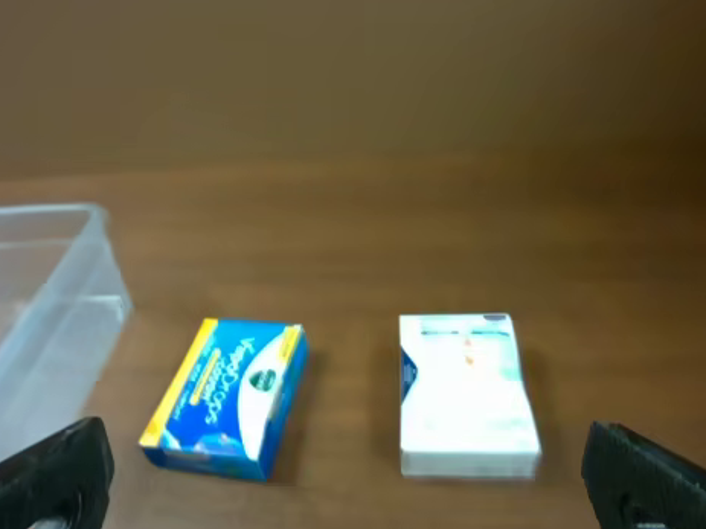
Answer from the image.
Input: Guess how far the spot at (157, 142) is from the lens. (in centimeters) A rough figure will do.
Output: About 63 cm.
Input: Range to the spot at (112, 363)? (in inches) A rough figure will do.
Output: 16 in, roughly.
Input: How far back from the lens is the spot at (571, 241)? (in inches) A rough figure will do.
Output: It's roughly 19 in from the lens.
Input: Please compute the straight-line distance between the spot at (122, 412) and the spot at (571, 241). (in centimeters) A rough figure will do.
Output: It comes to 41 cm.
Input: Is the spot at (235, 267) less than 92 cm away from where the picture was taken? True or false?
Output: True
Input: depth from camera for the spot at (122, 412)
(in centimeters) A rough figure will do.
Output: About 36 cm.
